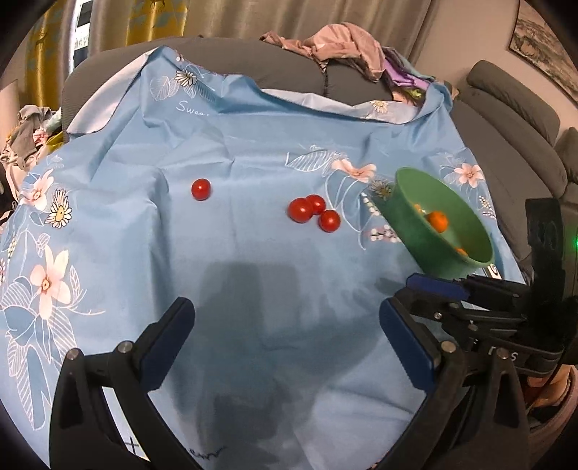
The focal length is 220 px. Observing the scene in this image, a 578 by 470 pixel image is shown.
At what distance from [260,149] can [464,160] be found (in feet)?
2.40

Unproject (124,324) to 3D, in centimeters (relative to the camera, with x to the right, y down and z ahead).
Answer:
(-15.0, 8.0, 14.8)

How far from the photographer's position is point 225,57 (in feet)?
1.32

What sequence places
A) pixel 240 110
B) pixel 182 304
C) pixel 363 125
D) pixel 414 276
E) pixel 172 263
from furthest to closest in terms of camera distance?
1. pixel 363 125
2. pixel 240 110
3. pixel 172 263
4. pixel 414 276
5. pixel 182 304

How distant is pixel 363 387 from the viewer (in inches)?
6.17

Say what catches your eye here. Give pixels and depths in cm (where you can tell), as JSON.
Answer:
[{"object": "grey sofa", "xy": [506, 119]}, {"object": "green bowl", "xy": [406, 220], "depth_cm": 25.0}, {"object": "single cherry tomatoe", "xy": [201, 189], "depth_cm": 25.9}]

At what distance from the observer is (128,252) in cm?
18.6

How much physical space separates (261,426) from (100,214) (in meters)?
0.28

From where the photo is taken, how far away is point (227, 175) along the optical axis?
29.8cm

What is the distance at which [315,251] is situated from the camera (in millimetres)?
261

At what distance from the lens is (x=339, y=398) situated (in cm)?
14.3

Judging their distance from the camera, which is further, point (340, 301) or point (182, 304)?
point (340, 301)

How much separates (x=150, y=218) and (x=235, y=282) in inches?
4.43

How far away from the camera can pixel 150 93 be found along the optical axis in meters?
0.34

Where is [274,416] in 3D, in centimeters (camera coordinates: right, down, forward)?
(-1.2, 14.0, 13.0)

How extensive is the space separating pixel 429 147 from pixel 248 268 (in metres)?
0.77

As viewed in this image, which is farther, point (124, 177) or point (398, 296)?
point (124, 177)

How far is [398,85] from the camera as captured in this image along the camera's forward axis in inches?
21.86
